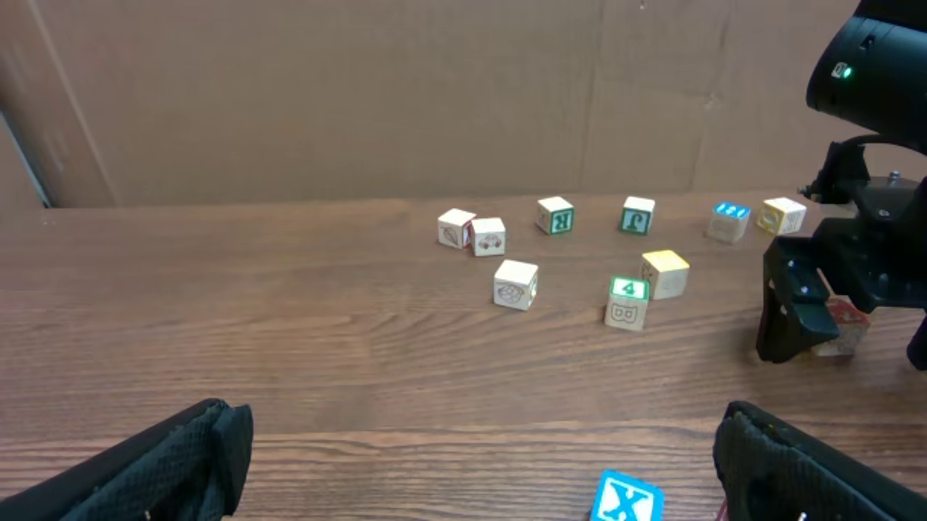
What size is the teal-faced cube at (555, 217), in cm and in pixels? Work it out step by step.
True size ≈ 4.0 cm
Edge pixels: (555, 197), (555, 233)
Size in pixels = 233 − 197 = 36 px
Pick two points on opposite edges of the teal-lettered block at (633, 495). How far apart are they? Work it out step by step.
True size ≈ 3.1 cm
Edge pixels: (596, 495), (662, 495)
Size in pixels = 662 − 596 = 66 px
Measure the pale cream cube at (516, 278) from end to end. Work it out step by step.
True size ≈ 4.0 cm
Edge pixels: (510, 307), (520, 262)
Size in pixels = √((520 − 510)² + (307 − 262)²) = 46 px
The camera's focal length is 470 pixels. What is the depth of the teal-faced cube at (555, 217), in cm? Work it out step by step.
Depth = focal length × true size / size in pixels = 470 × 4.0 / 36 = 52.2 cm
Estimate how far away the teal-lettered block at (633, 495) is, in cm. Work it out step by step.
Depth = focal length × true size / size in pixels = 470 × 3.1 / 66 = 22.1 cm
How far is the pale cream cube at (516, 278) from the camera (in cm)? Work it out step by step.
Depth = focal length × true size / size in pixels = 470 × 4.0 / 46 = 40.9 cm
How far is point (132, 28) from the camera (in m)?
0.540
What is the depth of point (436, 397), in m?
0.320
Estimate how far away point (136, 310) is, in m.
0.411
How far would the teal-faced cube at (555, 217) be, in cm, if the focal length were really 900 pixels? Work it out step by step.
Depth = focal length × true size / size in pixels = 900 × 4.0 / 36 = 100.0 cm
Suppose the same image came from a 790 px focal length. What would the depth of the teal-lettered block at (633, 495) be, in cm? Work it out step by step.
Depth = focal length × true size / size in pixels = 790 × 3.1 / 66 = 37.1 cm
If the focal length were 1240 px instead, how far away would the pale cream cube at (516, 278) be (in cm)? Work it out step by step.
Depth = focal length × true size / size in pixels = 1240 × 4.0 / 46 = 107.8 cm
